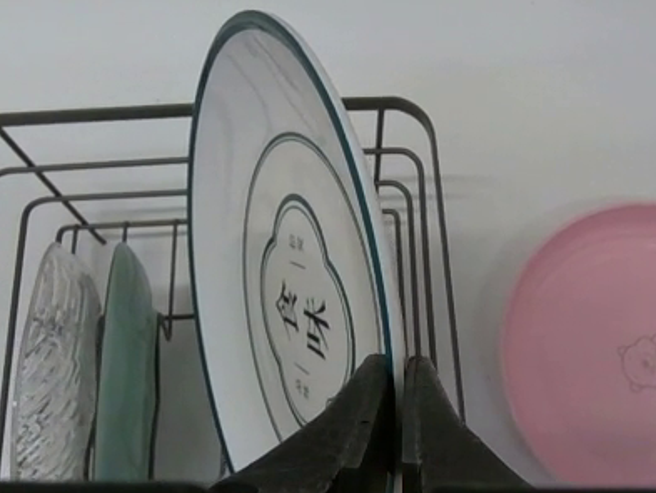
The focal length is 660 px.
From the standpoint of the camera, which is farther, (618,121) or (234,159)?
(618,121)

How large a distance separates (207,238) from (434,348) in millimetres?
198

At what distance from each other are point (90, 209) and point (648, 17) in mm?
425

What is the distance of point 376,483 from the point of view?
0.095m

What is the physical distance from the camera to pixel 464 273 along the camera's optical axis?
0.418 meters

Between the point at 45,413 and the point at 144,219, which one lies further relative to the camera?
the point at 144,219

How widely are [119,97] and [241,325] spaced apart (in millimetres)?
312

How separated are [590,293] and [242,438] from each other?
0.258 m

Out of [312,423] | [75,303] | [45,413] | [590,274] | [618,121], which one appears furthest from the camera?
[618,121]

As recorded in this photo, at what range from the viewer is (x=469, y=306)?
410 mm

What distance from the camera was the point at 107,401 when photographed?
10.86 inches

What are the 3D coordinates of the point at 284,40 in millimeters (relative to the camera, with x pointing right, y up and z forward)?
(-10, 52, 175)

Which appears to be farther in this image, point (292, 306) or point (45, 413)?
point (45, 413)

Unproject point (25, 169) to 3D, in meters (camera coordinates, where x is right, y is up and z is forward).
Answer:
(-0.161, 0.040, 0.382)

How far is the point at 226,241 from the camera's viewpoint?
0.750 feet

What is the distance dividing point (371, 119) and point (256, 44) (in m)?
0.283

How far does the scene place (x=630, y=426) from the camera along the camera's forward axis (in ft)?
1.210

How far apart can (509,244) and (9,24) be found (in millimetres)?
394

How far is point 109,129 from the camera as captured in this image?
48.1 centimetres

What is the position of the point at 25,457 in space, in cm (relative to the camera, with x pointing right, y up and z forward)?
(-12.0, -8.5, 27.6)

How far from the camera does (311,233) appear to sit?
7.36 inches

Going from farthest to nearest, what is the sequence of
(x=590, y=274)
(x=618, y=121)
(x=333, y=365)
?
(x=618, y=121) → (x=590, y=274) → (x=333, y=365)

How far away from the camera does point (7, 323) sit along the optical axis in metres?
0.435
